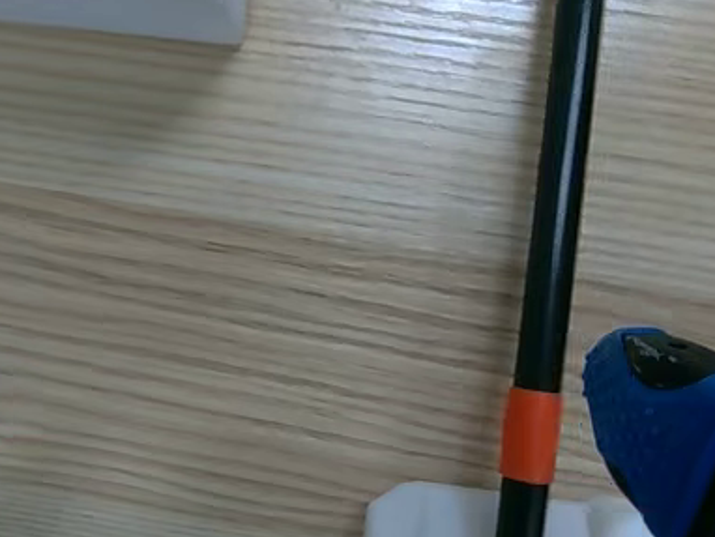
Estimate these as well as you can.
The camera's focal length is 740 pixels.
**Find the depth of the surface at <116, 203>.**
around 0.198 m

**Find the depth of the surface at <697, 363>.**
around 0.091 m

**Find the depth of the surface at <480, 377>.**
around 0.198 m

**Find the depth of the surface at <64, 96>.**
around 0.198 m

